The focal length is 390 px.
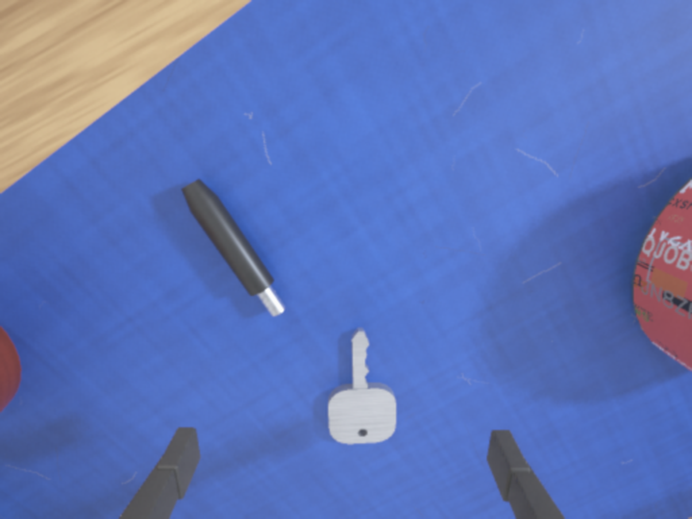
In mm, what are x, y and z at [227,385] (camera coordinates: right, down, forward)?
(-45, 48, 148)

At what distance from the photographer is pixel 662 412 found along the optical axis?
0.531 ft

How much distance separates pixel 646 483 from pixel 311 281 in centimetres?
17.9

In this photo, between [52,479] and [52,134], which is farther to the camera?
[52,479]

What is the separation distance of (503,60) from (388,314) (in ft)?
0.288

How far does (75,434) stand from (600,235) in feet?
0.686

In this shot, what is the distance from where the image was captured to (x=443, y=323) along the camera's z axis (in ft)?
0.469

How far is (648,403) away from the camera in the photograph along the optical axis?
16.0cm

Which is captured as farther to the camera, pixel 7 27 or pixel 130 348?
pixel 130 348

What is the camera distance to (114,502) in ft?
0.543

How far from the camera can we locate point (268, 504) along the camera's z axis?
0.170 meters

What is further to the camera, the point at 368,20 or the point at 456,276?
the point at 456,276

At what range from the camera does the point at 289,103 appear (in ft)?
0.377

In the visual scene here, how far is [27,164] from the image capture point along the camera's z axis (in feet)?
0.387

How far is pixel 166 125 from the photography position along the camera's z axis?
0.116 meters

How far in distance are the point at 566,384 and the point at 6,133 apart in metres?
0.211

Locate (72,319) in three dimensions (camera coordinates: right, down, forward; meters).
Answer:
(-0.095, 0.021, 0.136)
